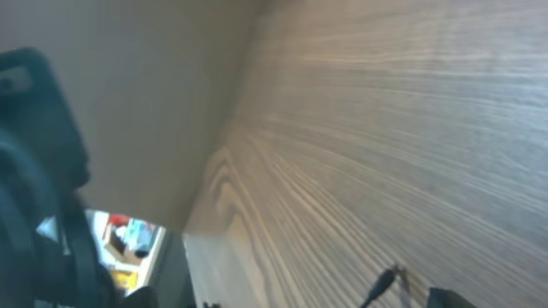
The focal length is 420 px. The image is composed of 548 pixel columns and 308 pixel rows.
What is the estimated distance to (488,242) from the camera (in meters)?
0.206

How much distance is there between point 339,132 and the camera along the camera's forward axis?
394mm

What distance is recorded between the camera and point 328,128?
0.418 meters

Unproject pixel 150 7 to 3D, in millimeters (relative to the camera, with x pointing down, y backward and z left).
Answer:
(-296, -851, 249)

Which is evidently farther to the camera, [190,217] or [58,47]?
[190,217]

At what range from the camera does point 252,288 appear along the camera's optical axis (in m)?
0.485

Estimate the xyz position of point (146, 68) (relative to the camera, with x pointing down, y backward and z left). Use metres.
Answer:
(-0.176, -0.870, 0.262)

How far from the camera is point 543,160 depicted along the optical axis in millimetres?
190

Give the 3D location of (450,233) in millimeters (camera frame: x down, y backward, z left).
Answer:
(45, -231, -101)

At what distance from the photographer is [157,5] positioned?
853 mm

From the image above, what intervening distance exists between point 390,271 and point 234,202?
409mm

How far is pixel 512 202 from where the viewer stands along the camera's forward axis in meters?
0.199

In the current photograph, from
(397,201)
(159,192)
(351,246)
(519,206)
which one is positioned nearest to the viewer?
(519,206)

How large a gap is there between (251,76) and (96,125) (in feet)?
1.116

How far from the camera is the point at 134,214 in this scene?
931 mm

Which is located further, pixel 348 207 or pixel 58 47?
pixel 58 47

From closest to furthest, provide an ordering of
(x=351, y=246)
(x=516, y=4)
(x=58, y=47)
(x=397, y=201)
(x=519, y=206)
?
(x=519, y=206) < (x=516, y=4) < (x=397, y=201) < (x=351, y=246) < (x=58, y=47)

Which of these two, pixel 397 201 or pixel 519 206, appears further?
pixel 397 201

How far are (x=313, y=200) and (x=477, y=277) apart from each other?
208 millimetres

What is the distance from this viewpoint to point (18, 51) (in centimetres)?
18.8

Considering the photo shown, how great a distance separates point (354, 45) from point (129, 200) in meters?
0.671

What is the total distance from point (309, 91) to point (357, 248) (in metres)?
0.236
